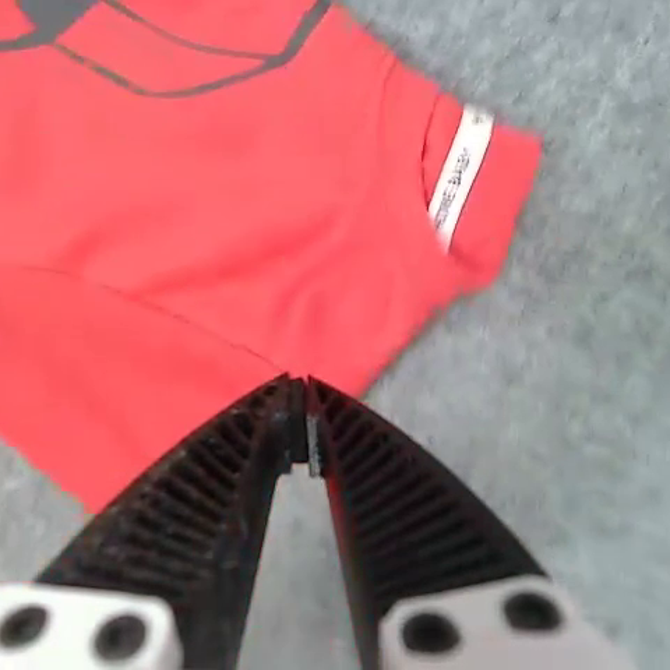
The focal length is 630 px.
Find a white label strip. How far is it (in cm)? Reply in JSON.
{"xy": [458, 170], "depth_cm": 23.1}
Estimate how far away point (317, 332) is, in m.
0.244
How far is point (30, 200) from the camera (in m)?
0.217
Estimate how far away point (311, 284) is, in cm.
23.8
